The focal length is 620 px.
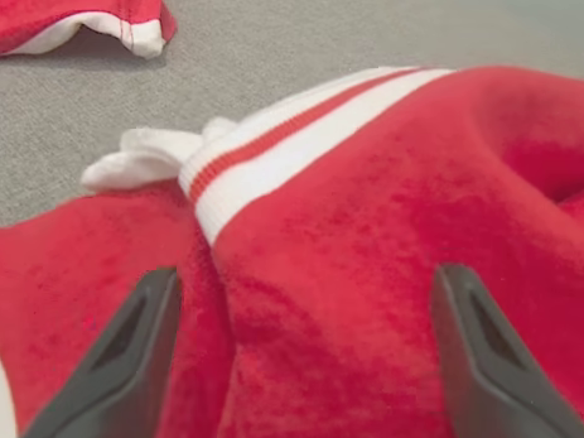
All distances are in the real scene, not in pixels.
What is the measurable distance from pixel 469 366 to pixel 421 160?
38mm

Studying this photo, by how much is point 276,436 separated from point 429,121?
0.06 meters

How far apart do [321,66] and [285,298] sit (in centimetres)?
17.7

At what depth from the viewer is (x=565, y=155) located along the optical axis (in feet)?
0.42

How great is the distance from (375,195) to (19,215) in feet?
0.41

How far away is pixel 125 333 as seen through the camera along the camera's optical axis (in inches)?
3.46

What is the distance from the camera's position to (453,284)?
0.310 ft

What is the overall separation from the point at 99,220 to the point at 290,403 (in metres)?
0.06

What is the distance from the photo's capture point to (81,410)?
74 millimetres

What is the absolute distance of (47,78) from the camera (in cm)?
24.7

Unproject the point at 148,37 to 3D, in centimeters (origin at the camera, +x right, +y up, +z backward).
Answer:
(-5.7, 7.2, -24.6)

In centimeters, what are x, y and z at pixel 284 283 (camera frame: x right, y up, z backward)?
(-0.1, -1.0, -9.7)

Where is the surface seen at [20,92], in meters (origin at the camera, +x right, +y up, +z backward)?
(-0.104, 0.049, -0.240)

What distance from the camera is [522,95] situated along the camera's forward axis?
0.12 meters

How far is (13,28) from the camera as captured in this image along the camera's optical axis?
249mm

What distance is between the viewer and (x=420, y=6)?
0.32 meters

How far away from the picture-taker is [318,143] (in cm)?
10.8

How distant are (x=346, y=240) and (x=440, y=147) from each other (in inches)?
0.90
